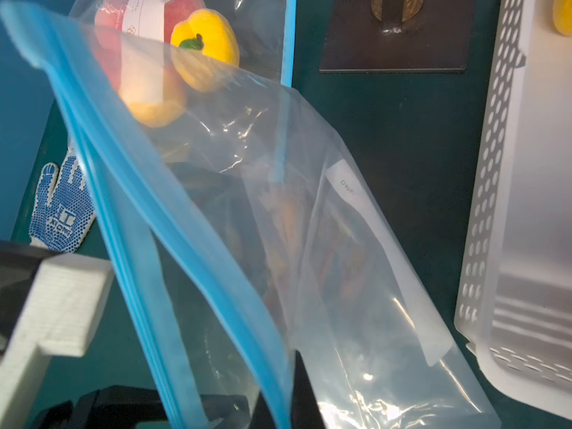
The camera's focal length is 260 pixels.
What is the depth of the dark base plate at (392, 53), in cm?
25.6
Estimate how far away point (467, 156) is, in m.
0.23
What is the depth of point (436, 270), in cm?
22.6
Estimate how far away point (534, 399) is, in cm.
13.0
